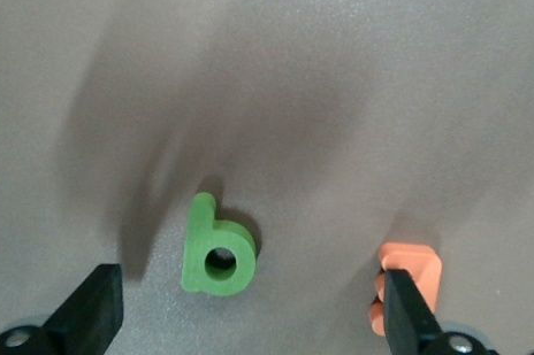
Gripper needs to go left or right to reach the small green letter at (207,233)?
left
